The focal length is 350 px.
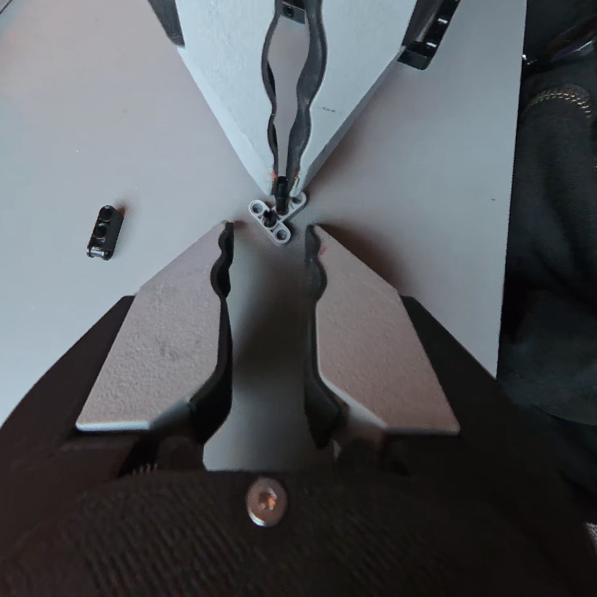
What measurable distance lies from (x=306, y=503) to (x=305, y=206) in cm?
12.4

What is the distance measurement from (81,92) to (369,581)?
0.208m

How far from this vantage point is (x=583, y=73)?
0.511 ft

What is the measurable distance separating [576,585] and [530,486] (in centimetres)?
1.2

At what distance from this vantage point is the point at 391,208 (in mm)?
158

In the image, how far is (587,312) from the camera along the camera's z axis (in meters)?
0.139

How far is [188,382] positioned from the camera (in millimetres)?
72

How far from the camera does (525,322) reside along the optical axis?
14.7 centimetres

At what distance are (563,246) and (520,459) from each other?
0.134 meters

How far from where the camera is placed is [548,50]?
17.4 cm

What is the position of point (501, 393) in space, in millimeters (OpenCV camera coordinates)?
(40, 18, 76)

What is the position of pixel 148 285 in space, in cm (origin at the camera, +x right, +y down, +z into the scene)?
(-4.3, -0.5, 9.5)

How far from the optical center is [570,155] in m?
0.151

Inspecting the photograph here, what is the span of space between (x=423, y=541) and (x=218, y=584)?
27 millimetres

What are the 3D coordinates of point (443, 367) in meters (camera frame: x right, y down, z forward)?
(0.030, 0.014, 0.079)

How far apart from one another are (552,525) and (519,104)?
0.624 ft

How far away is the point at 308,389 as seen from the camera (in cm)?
7.9

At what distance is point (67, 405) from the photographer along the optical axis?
6.6cm
